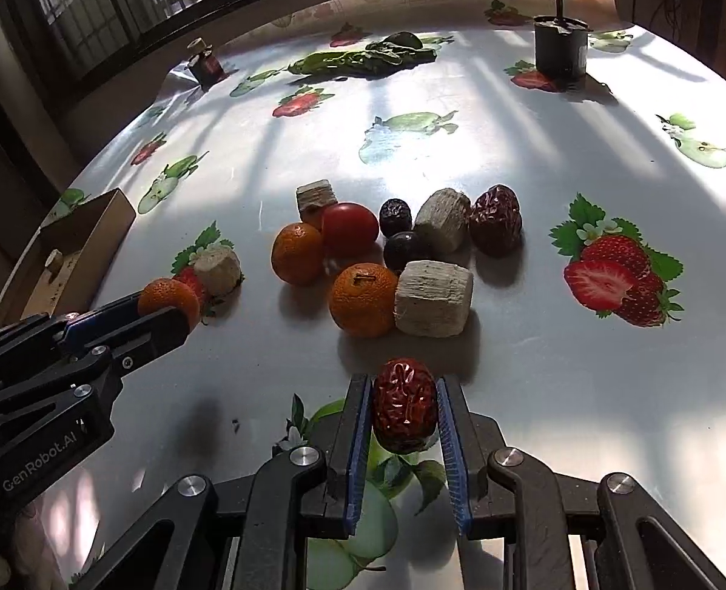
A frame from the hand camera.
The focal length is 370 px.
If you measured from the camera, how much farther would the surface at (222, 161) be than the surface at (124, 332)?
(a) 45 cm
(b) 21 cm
b
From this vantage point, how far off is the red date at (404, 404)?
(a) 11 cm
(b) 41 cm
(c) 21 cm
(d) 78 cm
a
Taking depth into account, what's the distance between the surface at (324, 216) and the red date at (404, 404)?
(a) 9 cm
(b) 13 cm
b
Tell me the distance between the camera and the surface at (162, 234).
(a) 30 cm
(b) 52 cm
a
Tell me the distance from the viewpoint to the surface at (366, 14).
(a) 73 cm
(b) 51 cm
b
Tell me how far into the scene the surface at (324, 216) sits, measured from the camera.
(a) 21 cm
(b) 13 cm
a
